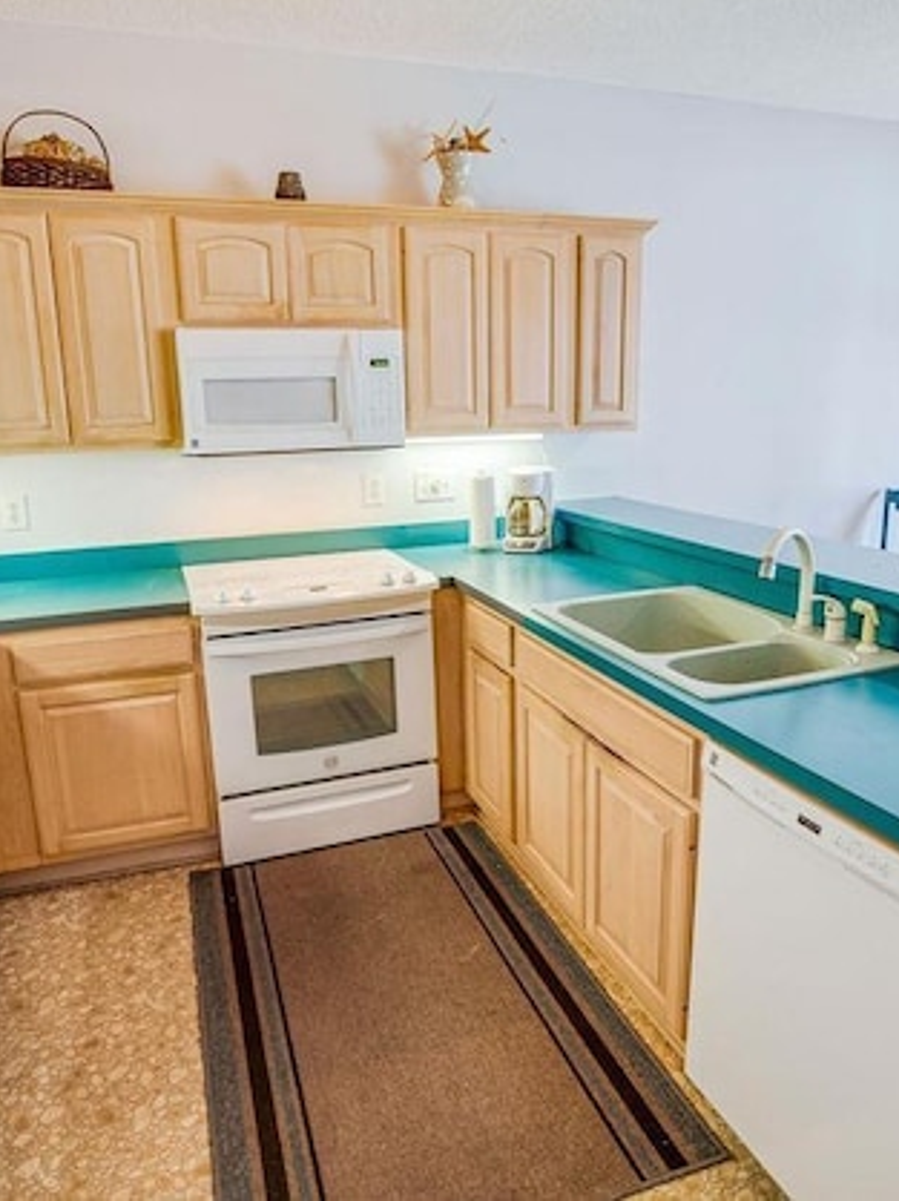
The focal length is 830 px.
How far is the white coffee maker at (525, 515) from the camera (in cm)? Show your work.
Edges: (530, 466), (527, 553)
Physical span ≈ 31.4 cm
Span in the image = √((530 − 527)² + (553 − 466)²) = 87 px
Depth = focal length × physical span / span in the image = 830 × 31.4 / 87 = 299.6 cm
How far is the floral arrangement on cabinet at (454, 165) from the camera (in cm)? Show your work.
Edges: (458, 123), (458, 207)
Physical span ≈ 28.7 cm
Span in the image = 207 − 123 = 84 px
Depth = focal length × physical span / span in the image = 830 × 28.7 / 84 = 283.6 cm
